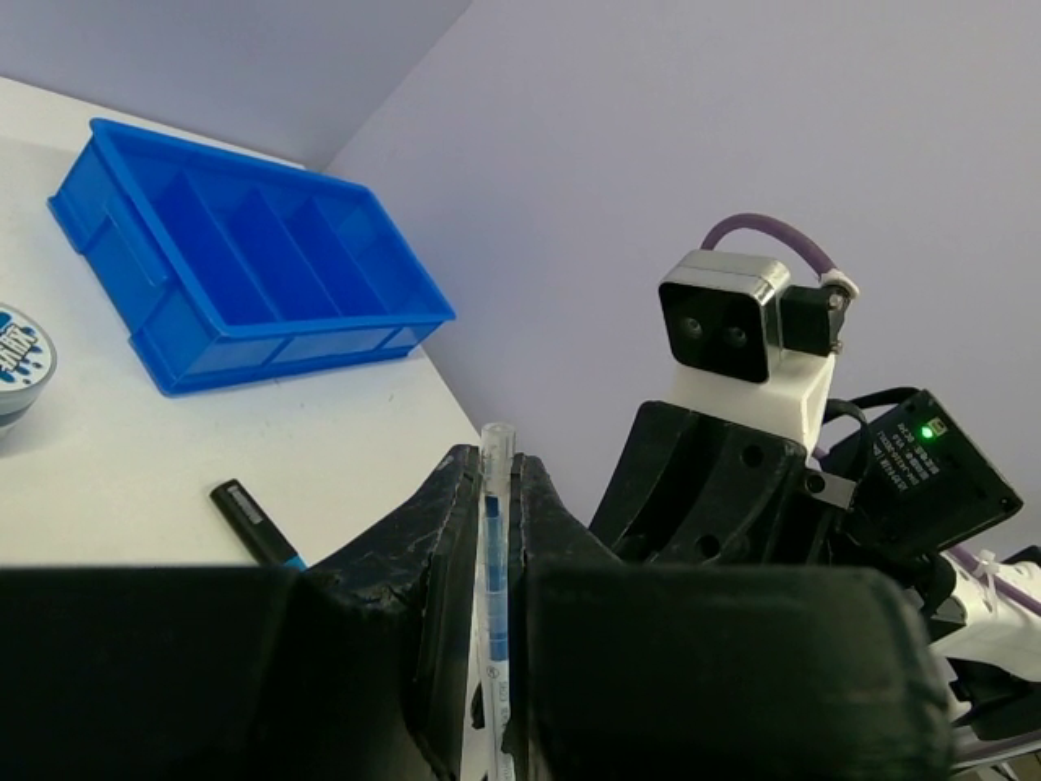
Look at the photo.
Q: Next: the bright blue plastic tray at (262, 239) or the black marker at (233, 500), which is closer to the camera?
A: The black marker.
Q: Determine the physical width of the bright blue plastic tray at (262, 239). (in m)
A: About 0.346 m.
